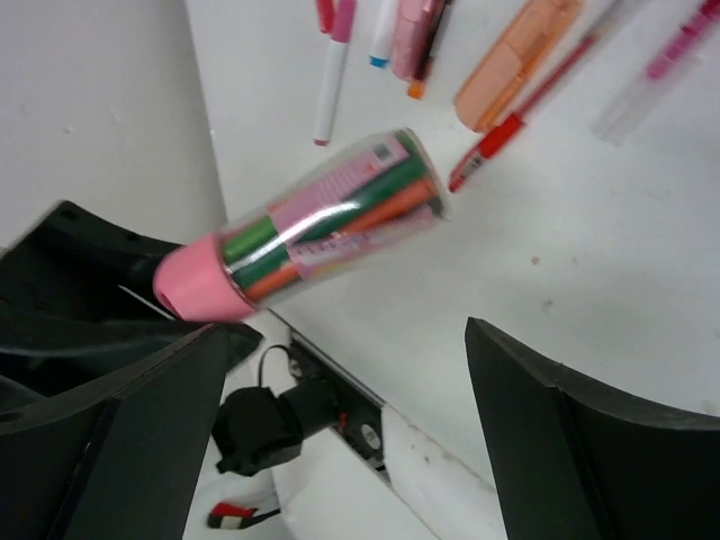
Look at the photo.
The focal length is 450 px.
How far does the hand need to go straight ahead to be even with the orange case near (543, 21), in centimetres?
Roughly 13.9 centimetres ahead of the tips.
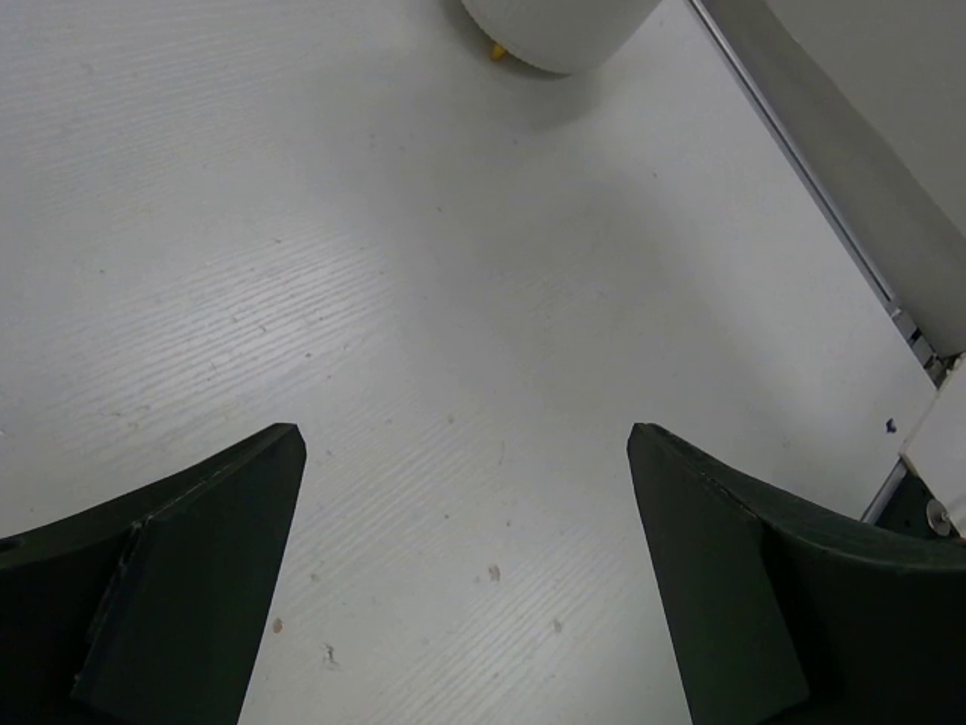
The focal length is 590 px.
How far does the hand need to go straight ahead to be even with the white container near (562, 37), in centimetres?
Roughly 33.7 centimetres ahead of the tips.
